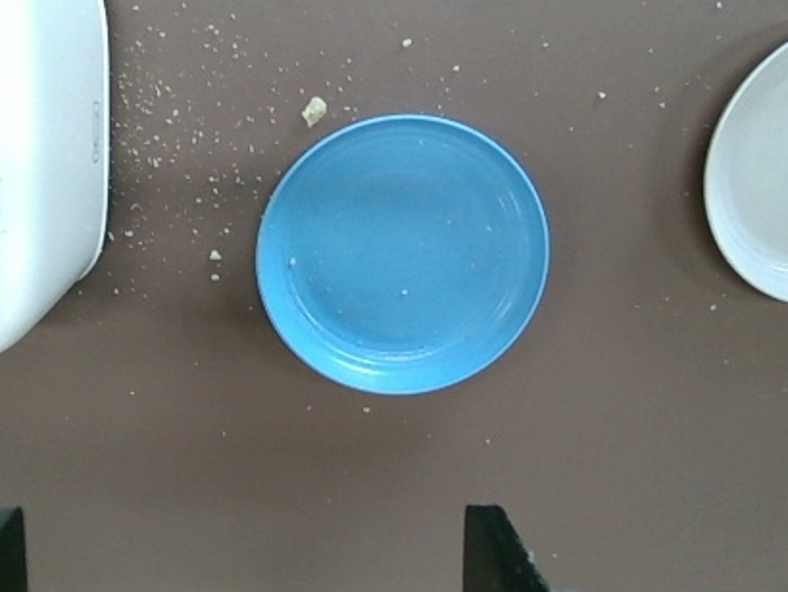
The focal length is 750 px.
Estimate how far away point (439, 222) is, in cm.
51.6
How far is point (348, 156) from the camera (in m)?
0.498
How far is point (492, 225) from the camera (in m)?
0.516
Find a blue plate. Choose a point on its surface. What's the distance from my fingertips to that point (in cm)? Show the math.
Where the fingertips would meet: pixel (248, 522), depth ≈ 16.4 cm
Blue plate: pixel (400, 262), depth ≈ 52.5 cm
Forward = object depth − fingertip depth = 52.5 − 16.4 = 36.1 cm
Right of the fingertips ≈ 8.5 cm
Down from the fingertips ≈ -4.7 cm
Distance = √(forward² + right² + down²) = √(36.1² + 8.5² + (-4.7)²) = 37.4 cm
